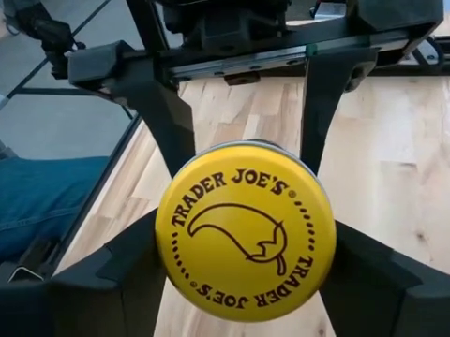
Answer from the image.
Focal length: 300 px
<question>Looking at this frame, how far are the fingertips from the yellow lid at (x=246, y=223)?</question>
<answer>1.3 in</answer>
